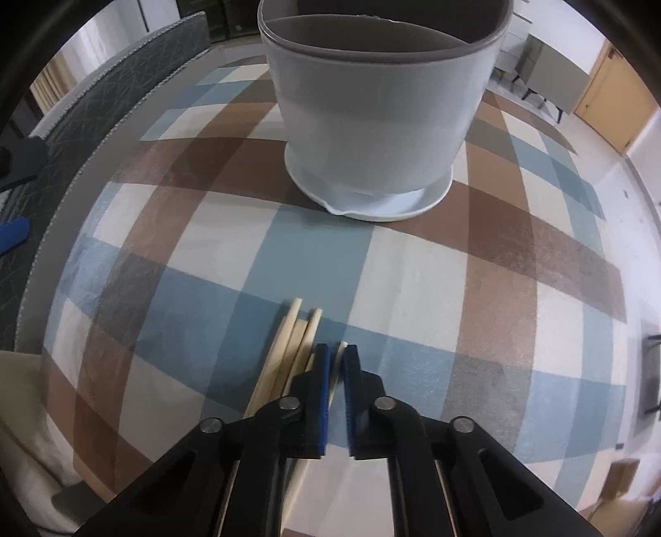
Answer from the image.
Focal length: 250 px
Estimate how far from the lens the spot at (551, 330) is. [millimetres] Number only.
129
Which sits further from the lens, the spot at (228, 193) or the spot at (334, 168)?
spot at (228, 193)
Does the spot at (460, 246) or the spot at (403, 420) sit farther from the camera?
spot at (460, 246)
